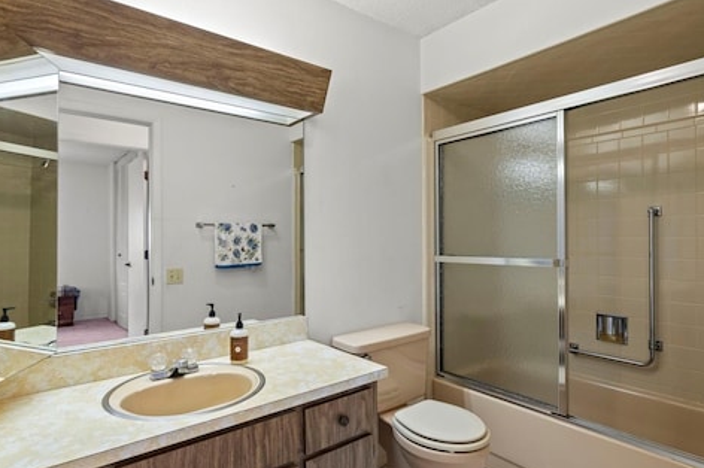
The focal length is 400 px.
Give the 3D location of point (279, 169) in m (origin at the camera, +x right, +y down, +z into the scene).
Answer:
(-0.36, -0.32, 1.99)

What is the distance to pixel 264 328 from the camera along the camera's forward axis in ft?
6.09

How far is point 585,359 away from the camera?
263 cm

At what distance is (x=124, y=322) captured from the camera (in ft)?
5.07

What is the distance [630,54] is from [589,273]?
1316 millimetres

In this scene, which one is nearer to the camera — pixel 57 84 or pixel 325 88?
pixel 57 84

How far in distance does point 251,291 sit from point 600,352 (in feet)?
7.35

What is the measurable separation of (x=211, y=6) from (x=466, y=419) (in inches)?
84.2

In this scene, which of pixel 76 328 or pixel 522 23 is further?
pixel 522 23

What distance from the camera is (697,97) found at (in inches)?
87.6

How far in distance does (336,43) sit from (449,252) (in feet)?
4.54

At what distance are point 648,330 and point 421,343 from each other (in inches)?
55.2

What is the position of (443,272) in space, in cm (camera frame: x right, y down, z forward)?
(59, 25, 260)

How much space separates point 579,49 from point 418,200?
1.13m

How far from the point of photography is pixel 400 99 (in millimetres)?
2469

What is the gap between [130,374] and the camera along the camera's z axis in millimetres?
1500

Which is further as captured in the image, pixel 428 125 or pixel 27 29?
pixel 428 125

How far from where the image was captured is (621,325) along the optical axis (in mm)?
2516

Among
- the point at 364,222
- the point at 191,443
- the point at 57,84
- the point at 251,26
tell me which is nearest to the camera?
the point at 191,443

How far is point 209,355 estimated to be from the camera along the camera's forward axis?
170 centimetres

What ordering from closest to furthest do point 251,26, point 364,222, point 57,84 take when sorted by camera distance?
point 57,84, point 251,26, point 364,222

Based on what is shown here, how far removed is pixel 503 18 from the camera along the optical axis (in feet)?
7.19

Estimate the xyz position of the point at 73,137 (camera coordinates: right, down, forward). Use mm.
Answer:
(-1013, -348, 1471)
